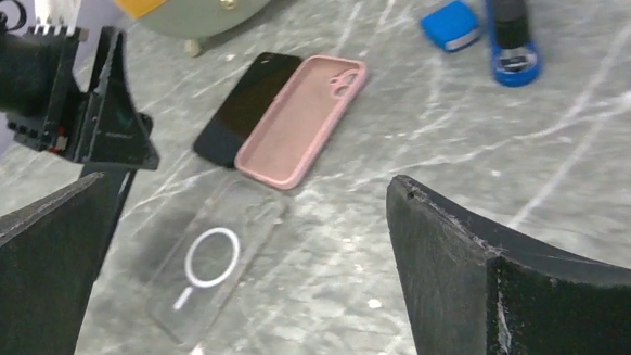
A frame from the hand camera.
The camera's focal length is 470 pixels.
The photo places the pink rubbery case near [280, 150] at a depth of 453 millimetres.
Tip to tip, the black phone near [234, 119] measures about 148 millimetres.
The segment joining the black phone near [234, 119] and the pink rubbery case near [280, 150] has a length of 78 millimetres.
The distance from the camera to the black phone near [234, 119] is 507 millimetres.
